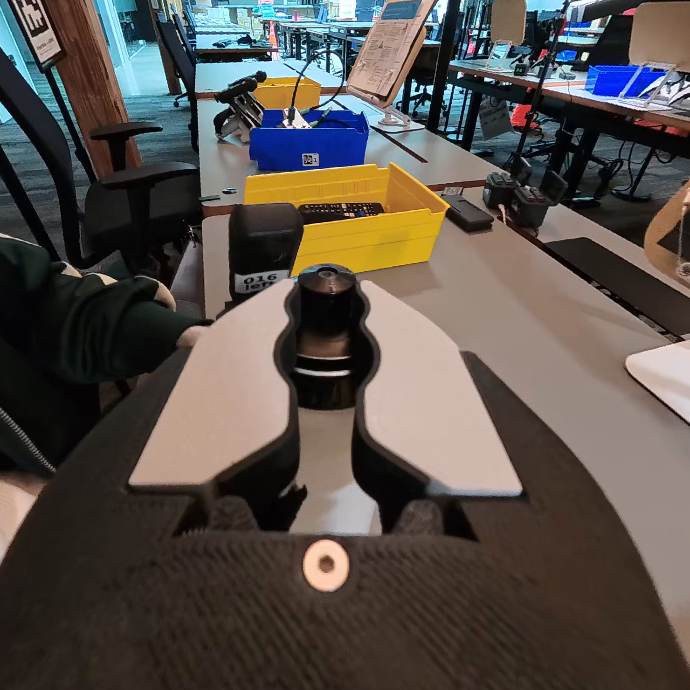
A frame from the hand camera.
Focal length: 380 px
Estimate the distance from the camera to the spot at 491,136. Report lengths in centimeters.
around 326.9 cm

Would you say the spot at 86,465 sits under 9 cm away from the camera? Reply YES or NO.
YES

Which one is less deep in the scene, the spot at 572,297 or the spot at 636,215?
the spot at 572,297

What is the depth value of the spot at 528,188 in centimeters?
around 73.8 cm

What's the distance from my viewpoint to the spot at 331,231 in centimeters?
around 51.4 cm

